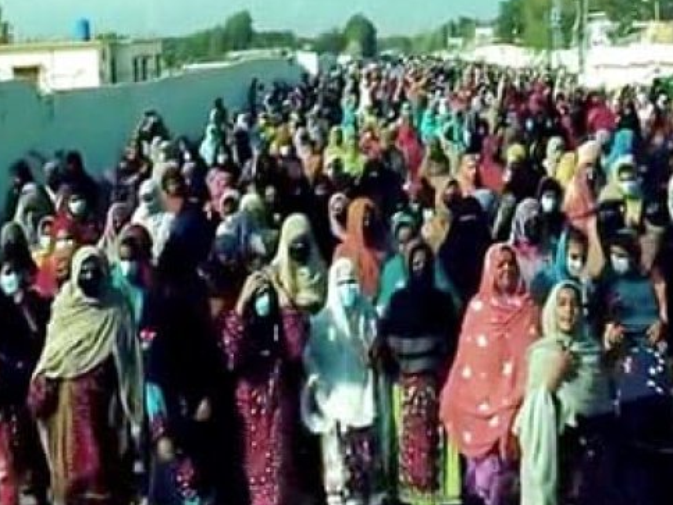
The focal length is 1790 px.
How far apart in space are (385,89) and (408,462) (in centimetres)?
2619

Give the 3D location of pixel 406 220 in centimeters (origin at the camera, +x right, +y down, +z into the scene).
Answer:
(35, -16, 902)

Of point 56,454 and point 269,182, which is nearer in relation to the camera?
point 56,454

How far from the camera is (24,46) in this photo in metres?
49.8

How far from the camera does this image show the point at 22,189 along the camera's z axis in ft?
38.8

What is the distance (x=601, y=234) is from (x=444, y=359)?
4.85 ft

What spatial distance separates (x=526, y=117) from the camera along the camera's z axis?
65.1 ft

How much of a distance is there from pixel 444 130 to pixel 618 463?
689 inches

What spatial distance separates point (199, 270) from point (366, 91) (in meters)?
26.3

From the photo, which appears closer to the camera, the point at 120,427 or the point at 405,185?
the point at 120,427

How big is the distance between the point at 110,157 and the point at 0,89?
19.1 feet

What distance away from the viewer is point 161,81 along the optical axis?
1338 inches

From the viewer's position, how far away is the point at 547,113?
20528 millimetres

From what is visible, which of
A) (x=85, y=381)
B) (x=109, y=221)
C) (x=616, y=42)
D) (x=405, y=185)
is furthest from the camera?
(x=616, y=42)

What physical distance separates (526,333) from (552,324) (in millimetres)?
823

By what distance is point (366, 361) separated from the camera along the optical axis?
7457 millimetres

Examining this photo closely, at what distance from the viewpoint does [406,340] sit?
24.9 ft

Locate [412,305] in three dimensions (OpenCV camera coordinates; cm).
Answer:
(32, 22, 760)

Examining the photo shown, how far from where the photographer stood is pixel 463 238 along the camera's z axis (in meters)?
9.49

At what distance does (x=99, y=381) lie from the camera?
722 centimetres

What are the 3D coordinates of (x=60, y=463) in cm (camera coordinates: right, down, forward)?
(-110, 85, 722)

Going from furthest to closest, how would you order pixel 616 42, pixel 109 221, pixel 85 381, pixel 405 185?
pixel 616 42 > pixel 405 185 > pixel 109 221 > pixel 85 381

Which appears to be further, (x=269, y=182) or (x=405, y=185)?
(x=405, y=185)
